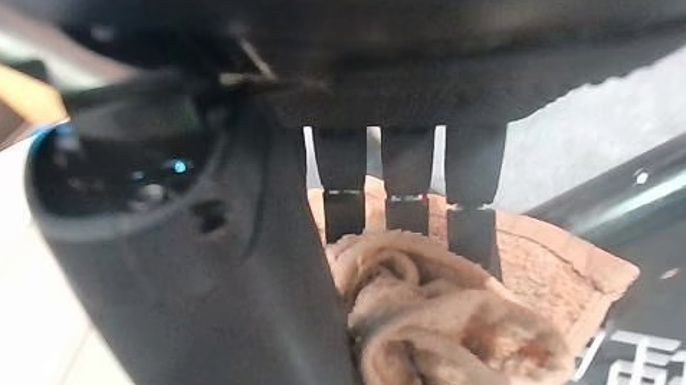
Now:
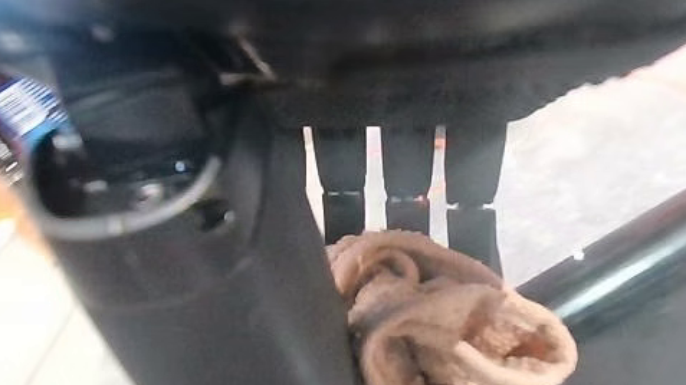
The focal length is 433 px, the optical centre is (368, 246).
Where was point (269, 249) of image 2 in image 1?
on the gripper
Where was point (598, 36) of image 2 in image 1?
on the gripper
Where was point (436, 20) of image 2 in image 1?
on the gripper
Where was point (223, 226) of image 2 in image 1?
on the gripper
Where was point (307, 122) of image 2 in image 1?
on the gripper
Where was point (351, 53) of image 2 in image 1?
on the gripper
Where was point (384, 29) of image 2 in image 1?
on the gripper
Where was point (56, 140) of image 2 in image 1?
on the gripper
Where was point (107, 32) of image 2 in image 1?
on the gripper
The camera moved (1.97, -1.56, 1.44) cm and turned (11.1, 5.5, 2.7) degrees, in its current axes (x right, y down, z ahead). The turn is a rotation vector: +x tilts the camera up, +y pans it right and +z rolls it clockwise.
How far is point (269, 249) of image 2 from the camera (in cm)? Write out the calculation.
In image 1: it moves with the camera, so can't triangulate
Depth by eye: about 6.2 cm
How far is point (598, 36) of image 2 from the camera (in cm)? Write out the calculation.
In image 1: it moves with the camera, so can't triangulate
Depth by eye: about 5.3 cm
